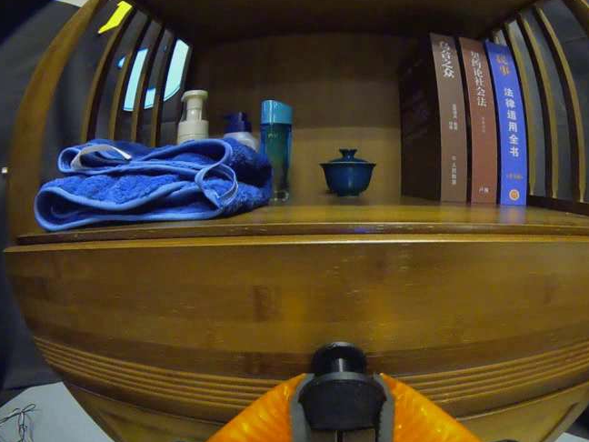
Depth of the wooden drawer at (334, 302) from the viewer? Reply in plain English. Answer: From the lens, the wooden drawer at (334, 302) is about 5.3 inches away.
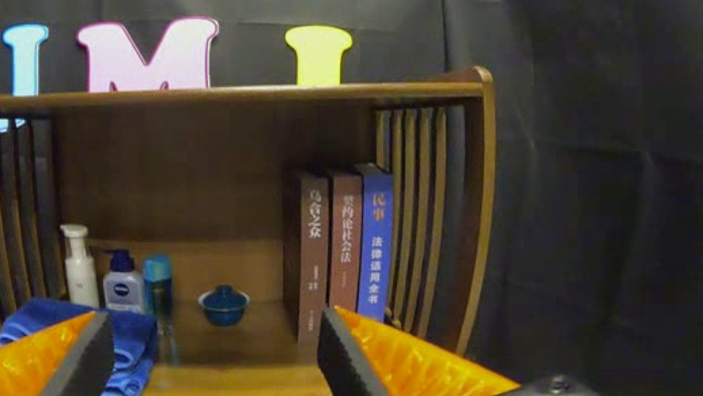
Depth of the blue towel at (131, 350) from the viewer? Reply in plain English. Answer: From the lens, the blue towel at (131, 350) is about 17.3 inches away.
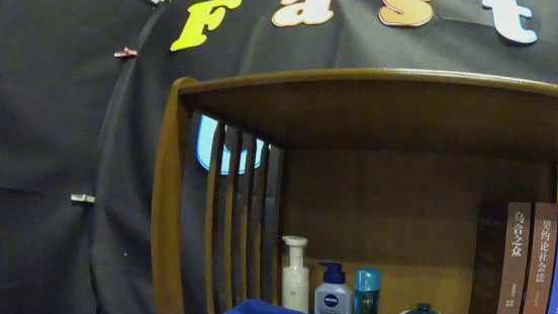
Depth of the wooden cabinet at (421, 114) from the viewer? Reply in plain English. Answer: From the lens, the wooden cabinet at (421, 114) is about 14.0 inches away.
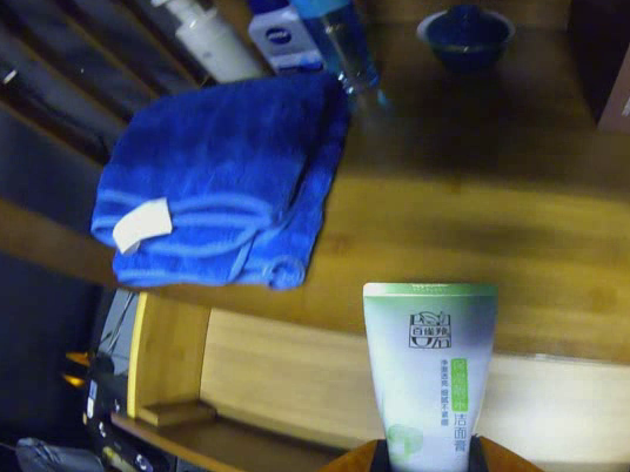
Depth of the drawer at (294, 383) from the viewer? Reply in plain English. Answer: From the lens, the drawer at (294, 383) is about 14.1 inches away.
